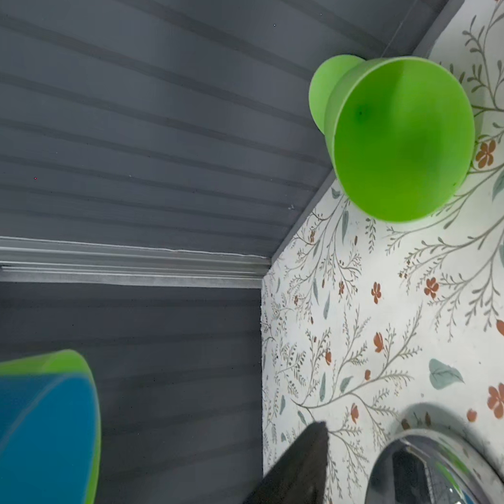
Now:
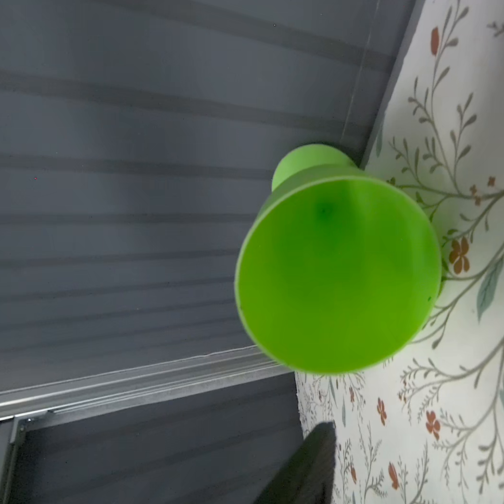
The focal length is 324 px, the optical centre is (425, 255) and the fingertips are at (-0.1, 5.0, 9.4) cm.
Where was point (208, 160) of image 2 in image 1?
[259, 40]
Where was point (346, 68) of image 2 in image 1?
out of view
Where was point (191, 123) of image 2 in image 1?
out of view
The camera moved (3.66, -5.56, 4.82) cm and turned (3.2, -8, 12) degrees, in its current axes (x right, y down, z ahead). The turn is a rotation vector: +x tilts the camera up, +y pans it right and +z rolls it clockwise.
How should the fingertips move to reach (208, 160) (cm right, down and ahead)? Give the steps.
Match in image 1: (259, 40)
Lens distortion: small
With the camera's turn undone = (259, 40) rotated by (-3.2, 8, -12) degrees = (282, 108)
Disparity in x = 282 - 208 = 74 px
Pixels from centre = 282 - 425 = -143 px
Depth = (focal length × move right - pixels from centre × move ahead) / disparity = (324 × 3.66 - (-143) × 4.82) / 74 = (1185.84 - (-689.26)) / 74 = 1875.1 / 74 = 25.3 cm
Right of the camera ≈ -16.8 cm
Down from the camera ≈ -7.0 cm
Offset = (right, down, depth) - fingertips = (-16.8, -7.0, 25.3) - (-0.1, 5.0, 9.4) = (-16.7, -12.0, 15.9) cm
Would the fingertips close on that exact spot? no
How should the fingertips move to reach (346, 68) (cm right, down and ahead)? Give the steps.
Match in image 1: out of view, so can't triangulate
Depth by eye ≈ 22.2 cm
Right of the camera ≈ -5.3 cm
Down from the camera ≈ -12.0 cm
Offset = (right, down, depth) - fingertips = (-5.3, -12.0, 22.2) - (-0.1, 5.0, 9.4) = (-5.2, -17.0, 12.8) cm
Would the fingertips close on that exact spot? no
